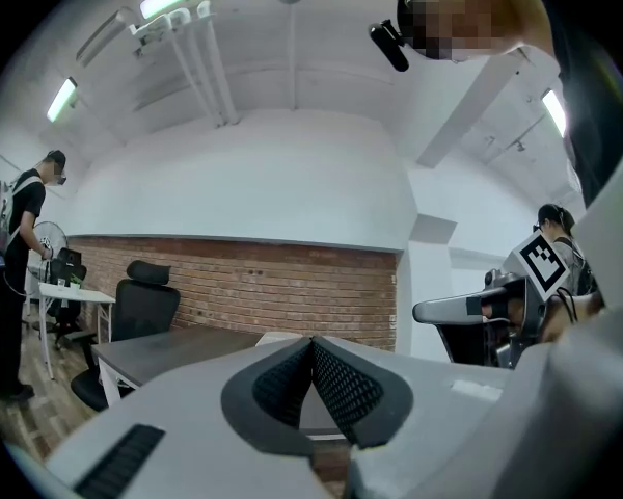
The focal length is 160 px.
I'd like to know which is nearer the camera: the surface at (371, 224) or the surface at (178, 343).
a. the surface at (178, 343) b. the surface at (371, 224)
a.
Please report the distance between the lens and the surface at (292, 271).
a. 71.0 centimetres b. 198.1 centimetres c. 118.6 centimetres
c.
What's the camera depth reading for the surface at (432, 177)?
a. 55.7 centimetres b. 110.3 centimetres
b.
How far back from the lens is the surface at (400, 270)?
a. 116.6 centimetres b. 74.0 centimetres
a.
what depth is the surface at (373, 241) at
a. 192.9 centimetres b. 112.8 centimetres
b.
